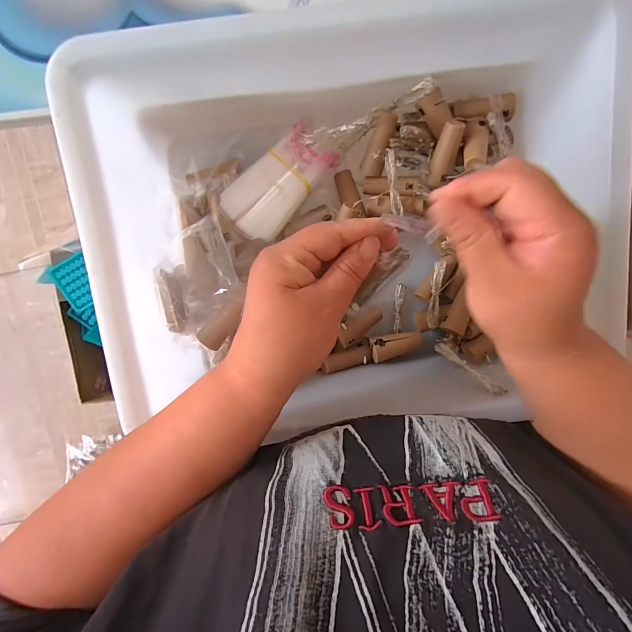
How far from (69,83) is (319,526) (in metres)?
0.30

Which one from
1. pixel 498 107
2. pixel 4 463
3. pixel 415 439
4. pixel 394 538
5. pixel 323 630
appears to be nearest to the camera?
pixel 323 630

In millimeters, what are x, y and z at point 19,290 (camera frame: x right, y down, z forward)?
(-718, -61, 846)

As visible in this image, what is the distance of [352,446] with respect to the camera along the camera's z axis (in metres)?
0.21

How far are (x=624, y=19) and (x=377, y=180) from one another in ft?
0.59

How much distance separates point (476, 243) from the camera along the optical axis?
0.19 meters

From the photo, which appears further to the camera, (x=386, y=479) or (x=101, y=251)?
(x=101, y=251)

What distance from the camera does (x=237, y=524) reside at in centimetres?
17.6

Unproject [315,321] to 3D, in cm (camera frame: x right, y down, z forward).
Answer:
(-0.1, 0.3, 19.7)

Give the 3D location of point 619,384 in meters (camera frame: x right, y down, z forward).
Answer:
(0.189, 0.042, 0.218)

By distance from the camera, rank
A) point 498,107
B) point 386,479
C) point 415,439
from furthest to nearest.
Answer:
1. point 498,107
2. point 415,439
3. point 386,479

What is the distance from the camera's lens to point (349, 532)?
0.17 metres

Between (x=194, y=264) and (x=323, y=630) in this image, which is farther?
(x=194, y=264)

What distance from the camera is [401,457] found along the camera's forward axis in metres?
0.20

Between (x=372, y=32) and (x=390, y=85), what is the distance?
49mm

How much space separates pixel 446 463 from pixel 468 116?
28.0 centimetres

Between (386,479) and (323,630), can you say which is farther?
(386,479)

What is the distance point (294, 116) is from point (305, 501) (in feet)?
1.15

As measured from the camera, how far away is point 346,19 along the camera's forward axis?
291 millimetres

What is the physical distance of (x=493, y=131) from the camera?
295mm

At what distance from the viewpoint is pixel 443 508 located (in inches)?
6.84

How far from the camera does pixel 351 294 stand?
0.696ft
